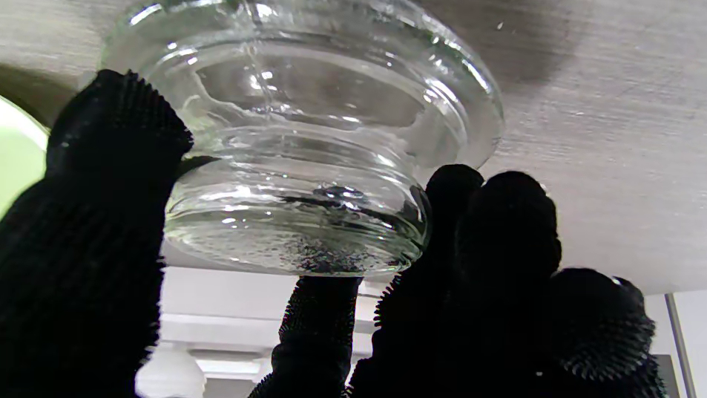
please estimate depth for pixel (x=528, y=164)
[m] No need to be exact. ~0.16 m.
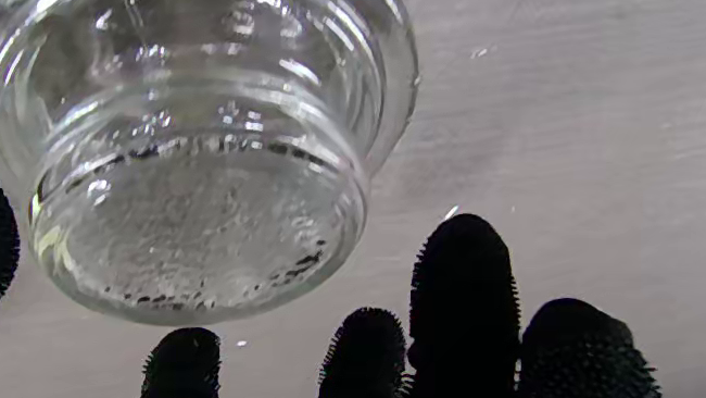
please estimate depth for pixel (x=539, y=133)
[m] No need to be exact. ~0.18 m.
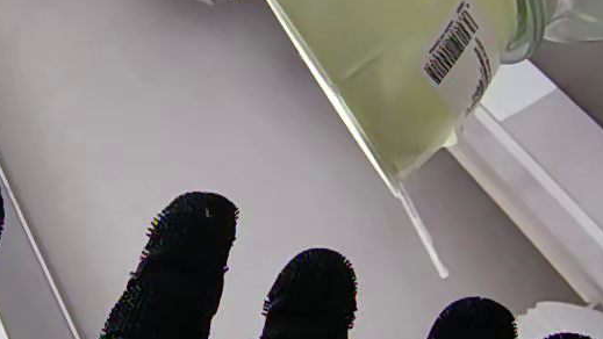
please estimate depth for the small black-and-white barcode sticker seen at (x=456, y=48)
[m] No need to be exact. ~0.15 m.
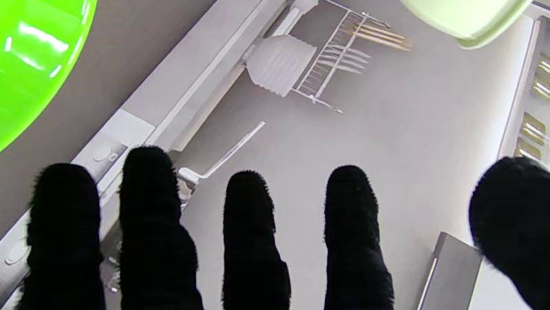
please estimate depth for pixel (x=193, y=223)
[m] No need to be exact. ~0.44 m.
